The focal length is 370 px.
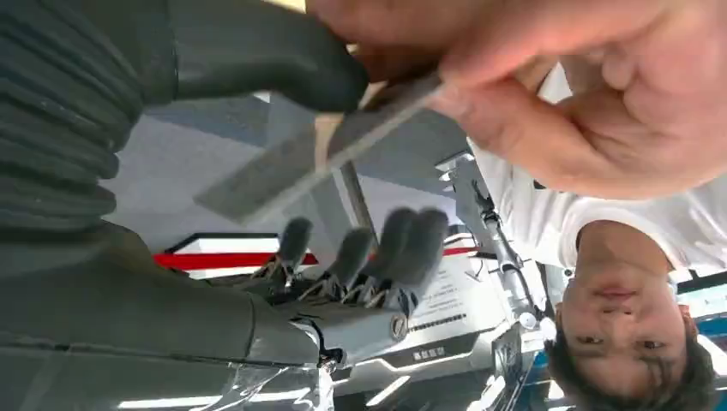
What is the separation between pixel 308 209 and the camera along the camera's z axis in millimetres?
1295
